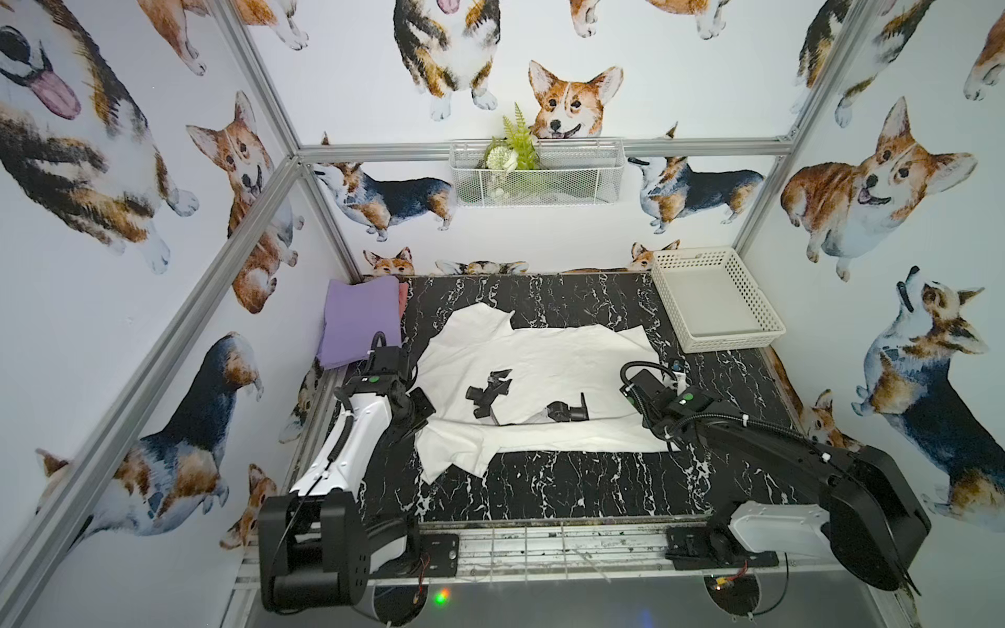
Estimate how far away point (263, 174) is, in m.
0.838
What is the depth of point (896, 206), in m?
0.722
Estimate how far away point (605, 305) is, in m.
1.167
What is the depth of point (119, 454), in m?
0.489
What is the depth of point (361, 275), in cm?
125.8
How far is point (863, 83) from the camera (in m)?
0.779
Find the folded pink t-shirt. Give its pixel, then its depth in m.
(403, 288), 1.182 m
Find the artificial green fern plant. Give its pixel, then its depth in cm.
(511, 165), 82.7 cm
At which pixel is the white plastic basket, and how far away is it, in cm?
(700, 284), 122.8 cm
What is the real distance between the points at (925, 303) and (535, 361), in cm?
77.0
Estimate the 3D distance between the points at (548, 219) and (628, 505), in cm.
75.0
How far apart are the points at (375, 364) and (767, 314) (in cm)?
99.5
